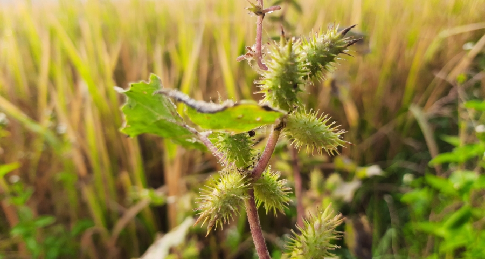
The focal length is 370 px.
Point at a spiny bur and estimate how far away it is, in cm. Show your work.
Location: (283, 74)
Opposite edges: (278, 108), (290, 39)
Apparent span = √((290 - 278)² + (108 - 39)²) = 70 px
Physical span ≈ 2.1 cm
Depth = focal length × physical span / apparent span = 370 × 2.1 / 70 = 11.1 cm
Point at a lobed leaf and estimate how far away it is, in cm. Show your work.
Location: (226, 113)
Opposite edges: (158, 91), (284, 114)
Apparent span = √((284 - 158)² + (114 - 91)²) = 128 px
Physical span ≈ 3.8 cm
Depth = focal length × physical span / apparent span = 370 × 3.8 / 128 = 11.0 cm
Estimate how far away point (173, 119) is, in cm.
15.4
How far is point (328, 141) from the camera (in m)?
0.12
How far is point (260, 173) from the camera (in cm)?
12.7
